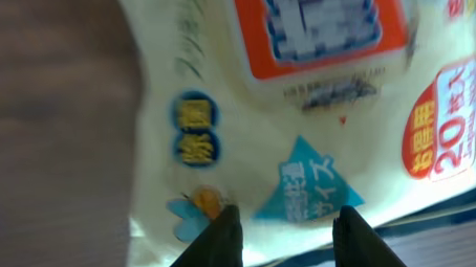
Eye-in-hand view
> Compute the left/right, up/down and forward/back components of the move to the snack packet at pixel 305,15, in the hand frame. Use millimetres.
6 mm to the right, 54 mm up, 18 mm forward
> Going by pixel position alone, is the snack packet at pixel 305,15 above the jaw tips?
yes
